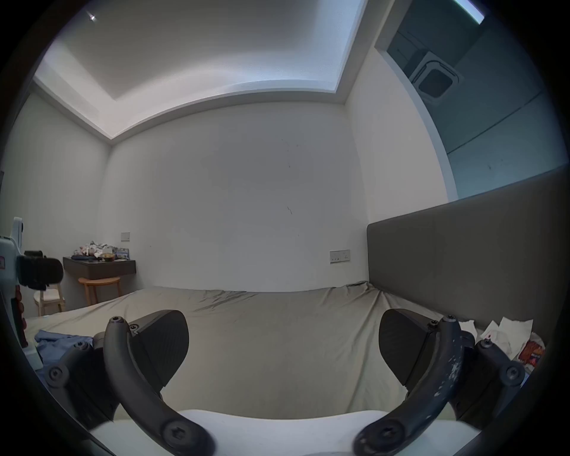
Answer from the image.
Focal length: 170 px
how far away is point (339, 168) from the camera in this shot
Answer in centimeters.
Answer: 140.7 cm.
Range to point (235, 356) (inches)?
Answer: 18.1 in.
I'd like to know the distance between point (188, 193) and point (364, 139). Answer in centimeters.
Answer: 165.6 cm.
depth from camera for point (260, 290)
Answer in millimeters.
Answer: 1294 mm.
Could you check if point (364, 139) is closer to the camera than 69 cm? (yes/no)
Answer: No.
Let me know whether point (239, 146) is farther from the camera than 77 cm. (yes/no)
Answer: Yes.
